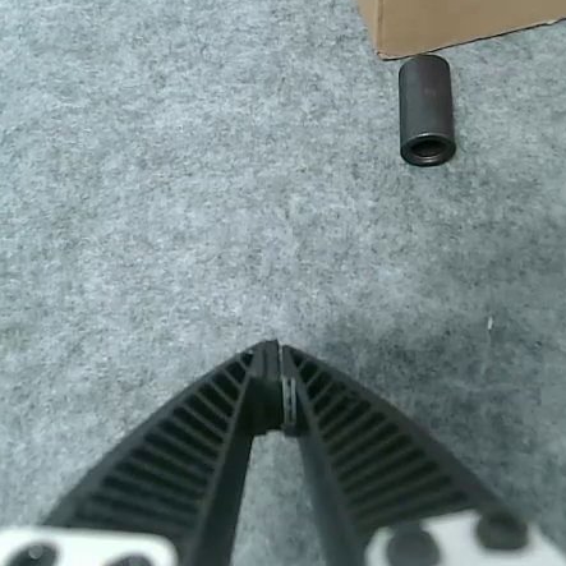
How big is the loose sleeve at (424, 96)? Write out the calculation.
Physical span ≈ 3.9 cm
Opposite edges: (422, 54), (428, 165)
Apparent span = sqrt((428 - 422)^2 + (165 - 54)^2) = 111 px
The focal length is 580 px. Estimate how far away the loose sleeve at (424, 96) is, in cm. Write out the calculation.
Depth = focal length * physical span / apparent span = 580 * 3.9 / 111 = 20.4 cm
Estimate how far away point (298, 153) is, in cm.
20.5
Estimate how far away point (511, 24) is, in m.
0.219
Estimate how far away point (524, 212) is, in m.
0.188
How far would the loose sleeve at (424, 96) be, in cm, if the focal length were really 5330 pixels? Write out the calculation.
Depth = focal length * physical span / apparent span = 5330 * 3.9 / 111 = 187.3 cm
